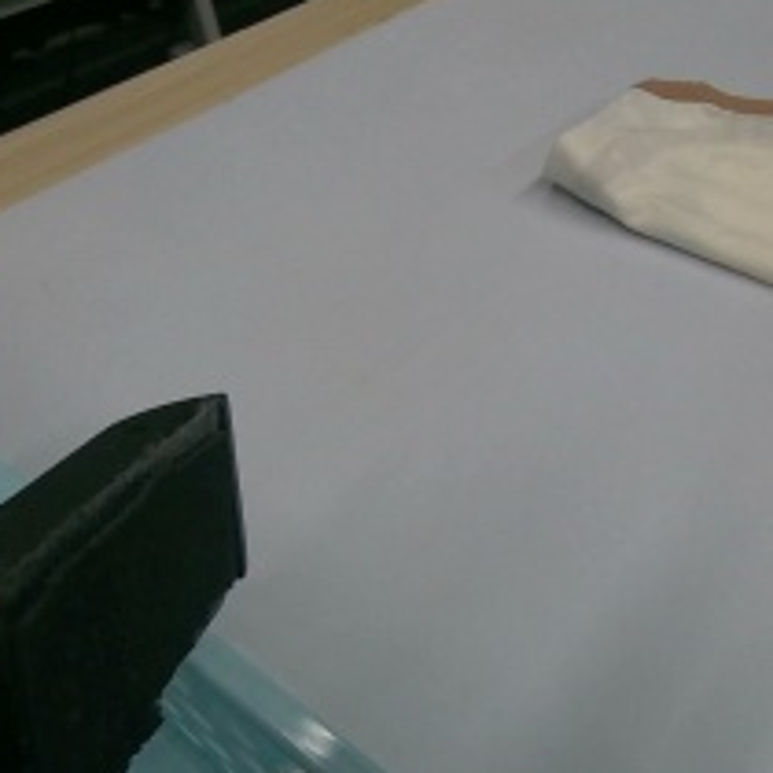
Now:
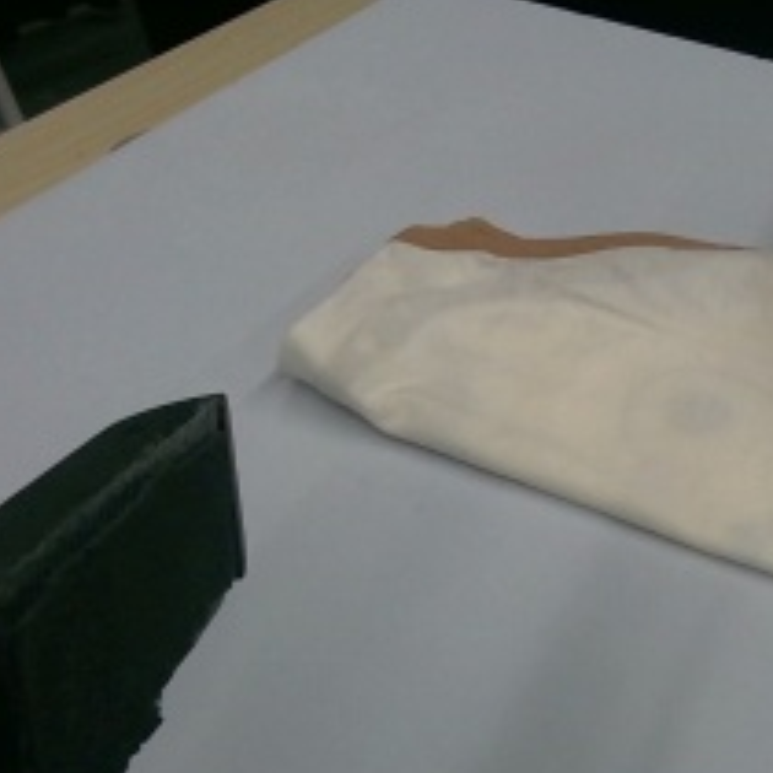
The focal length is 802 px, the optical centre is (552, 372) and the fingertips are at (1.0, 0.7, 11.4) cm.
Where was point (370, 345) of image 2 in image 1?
[621, 158]
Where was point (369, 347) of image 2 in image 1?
[621, 160]
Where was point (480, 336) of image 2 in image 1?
[708, 167]
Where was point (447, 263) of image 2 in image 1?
[679, 110]
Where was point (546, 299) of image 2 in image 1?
[765, 145]
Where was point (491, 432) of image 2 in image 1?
[721, 232]
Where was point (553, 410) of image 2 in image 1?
out of view
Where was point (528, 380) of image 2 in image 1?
[750, 202]
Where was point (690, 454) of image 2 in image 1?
out of view
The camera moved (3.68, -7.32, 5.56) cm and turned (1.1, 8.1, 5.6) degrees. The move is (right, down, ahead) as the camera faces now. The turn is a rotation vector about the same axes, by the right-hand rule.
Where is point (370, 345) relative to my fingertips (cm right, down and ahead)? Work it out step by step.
Same point in image 1: (621, 158)
Lens distortion: small
With the camera's turn undone = (621, 158) rotated by (-1.1, -8.1, -5.6) degrees = (487, 174)
Disparity in y = 174 − 345 = -171 px
Pixels from centre = 174 − 372 = -198 px
Depth = (focal length × move down − pixels from centre × move ahead) ÷ disparity = (802 × (-7.32) − (-198) × 5.56) ÷ (-171) = (-5870.64 − (-1100.88)) ÷ (-171) = -4769.76 ÷ (-171) = 27.9 cm
Right of the camera = (x − centre x) × depth ÷ focal length = (370 − 552) × 27.9 ÷ 802 = -6.3 cm
Down from the camera = (y − centre y) × depth ÷ focal length = (345 − 372) × 27.9 ÷ 802 = -0.9 cm
Offset = (right, down, depth) − fingertips = (-6.3, -0.9, 27.9) − (1.0, 0.7, 11.4) = (-7.3, -1.6, 16.5) cm
Between the fingers? no
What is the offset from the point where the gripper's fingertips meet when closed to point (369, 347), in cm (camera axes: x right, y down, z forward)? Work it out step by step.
Same point in image 1: (621, 160)
Lens distortion: small
With the camera's turn undone = (621, 160) rotated by (-1.1, -8.1, -5.6) degrees = (487, 176)
Disparity in y = 176 − 347 = -171 px
Pixels from centre = 176 − 372 = -196 px
Depth = (focal length × move down − pixels from centre × move ahead) ÷ disparity = (802 × (-7.32) − (-196) × 5.56) ÷ (-171) = (-5870.64 − (-1089.76)) ÷ (-171) = -4780.88 ÷ (-171) = 28.0 cm
Right of the camera = (x − centre x) × depth ÷ focal length = (369 − 552) × 28.0 ÷ 802 = -6.4 cm
Down from the camera = (y − centre y) × depth ÷ focal length = (347 − 372) × 28.0 ÷ 802 = -0.9 cm
Offset = (right, down, depth) − fingertips = (-6.4, -0.9, 28.0) − (1.0, 0.7, 11.4) = (-7.4, -1.6, 16.6) cm
Between the fingers? no
